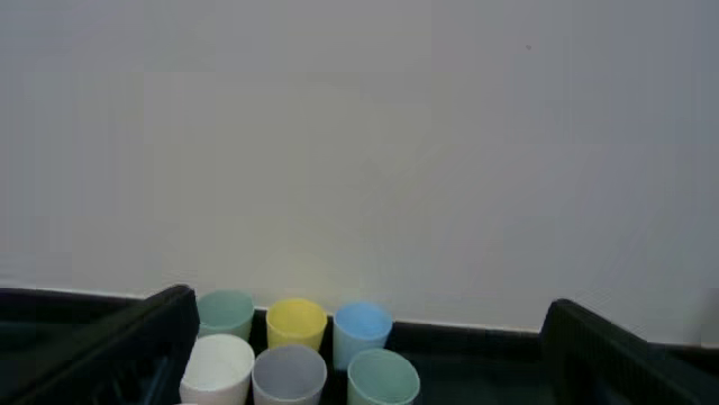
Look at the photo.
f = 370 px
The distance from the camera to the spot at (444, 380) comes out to 52.7 cm.
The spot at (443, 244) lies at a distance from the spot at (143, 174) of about 41.8 cm.
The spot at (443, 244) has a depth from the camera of 52.1 cm.
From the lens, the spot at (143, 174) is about 47.6 cm away.
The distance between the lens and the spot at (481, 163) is 48.8 cm.
